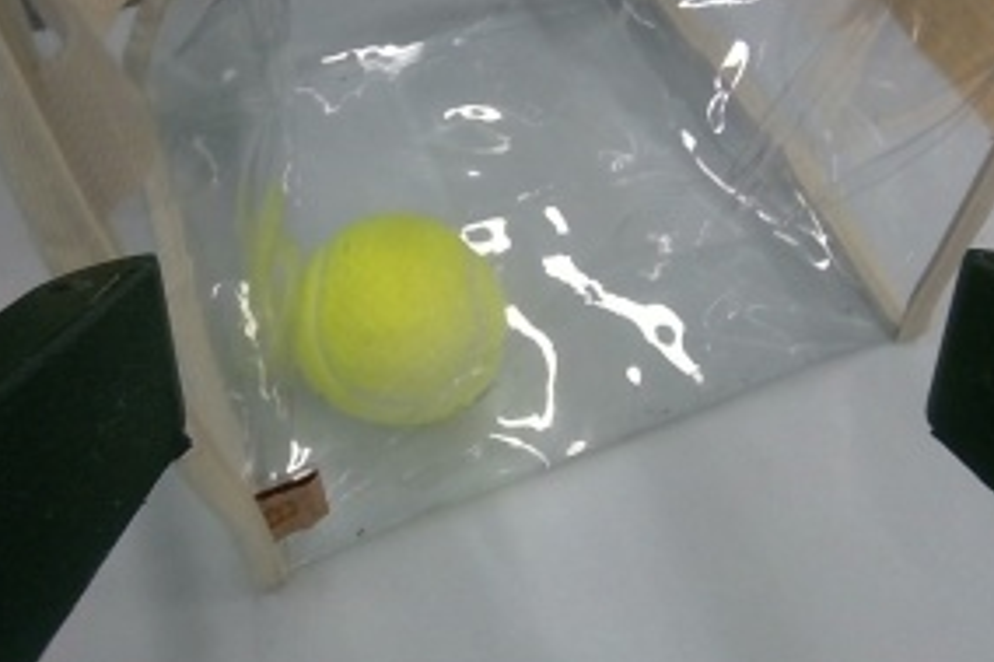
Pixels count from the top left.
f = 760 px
Which half, bottom or top, does the small brown tag seen at x=292, y=506 occupy after the frame is given a three-quarter turn anticlockwise? -> top
If pixels are streamed from the bottom row upward, does the small brown tag seen at x=292, y=506 arrive after the ball? -> no
